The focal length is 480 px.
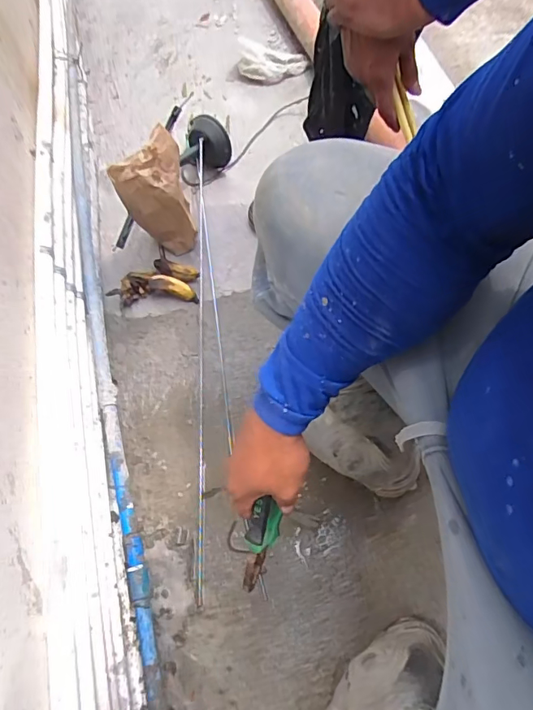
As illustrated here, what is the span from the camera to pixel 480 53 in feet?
5.541

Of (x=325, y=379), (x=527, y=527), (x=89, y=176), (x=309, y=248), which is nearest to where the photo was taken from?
(x=527, y=527)

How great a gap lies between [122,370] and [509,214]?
737 millimetres

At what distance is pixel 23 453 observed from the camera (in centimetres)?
52.7

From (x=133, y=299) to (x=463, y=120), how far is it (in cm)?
76.1

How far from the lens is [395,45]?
1.846 feet

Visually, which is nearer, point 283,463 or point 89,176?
point 283,463

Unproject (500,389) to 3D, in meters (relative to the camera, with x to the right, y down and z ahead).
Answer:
(0.150, 0.022, 0.307)

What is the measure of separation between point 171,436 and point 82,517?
0.259 metres

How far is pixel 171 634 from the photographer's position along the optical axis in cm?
69.6

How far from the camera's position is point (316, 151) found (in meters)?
0.473

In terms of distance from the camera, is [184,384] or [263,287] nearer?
[263,287]

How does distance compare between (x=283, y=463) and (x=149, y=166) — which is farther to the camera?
(x=149, y=166)

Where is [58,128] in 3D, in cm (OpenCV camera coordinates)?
(-40.1, -43.6, 92.1)

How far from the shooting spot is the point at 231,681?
669 millimetres

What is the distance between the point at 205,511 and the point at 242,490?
1.099 feet

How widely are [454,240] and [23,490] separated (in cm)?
48.1

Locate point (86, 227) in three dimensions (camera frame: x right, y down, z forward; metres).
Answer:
(-0.319, -0.227, 0.848)

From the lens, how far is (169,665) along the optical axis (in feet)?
2.229

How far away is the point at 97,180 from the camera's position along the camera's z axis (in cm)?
108.0

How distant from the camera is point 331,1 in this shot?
0.566 m

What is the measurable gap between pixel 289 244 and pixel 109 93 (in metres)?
0.995

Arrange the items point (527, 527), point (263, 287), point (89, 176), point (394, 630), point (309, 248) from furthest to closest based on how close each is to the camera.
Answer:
point (89, 176), point (394, 630), point (263, 287), point (309, 248), point (527, 527)
